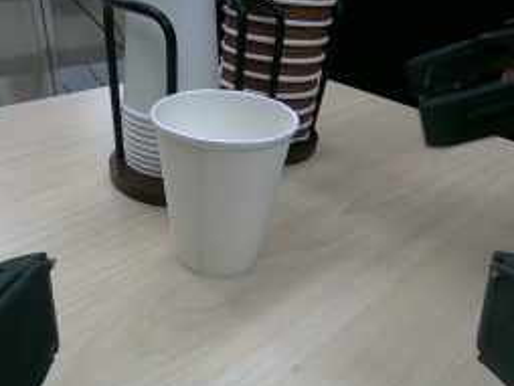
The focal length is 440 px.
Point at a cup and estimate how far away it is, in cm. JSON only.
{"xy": [225, 178], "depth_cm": 21.6}
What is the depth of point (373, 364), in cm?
21.7
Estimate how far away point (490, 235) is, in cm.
31.9
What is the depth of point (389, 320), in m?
0.242
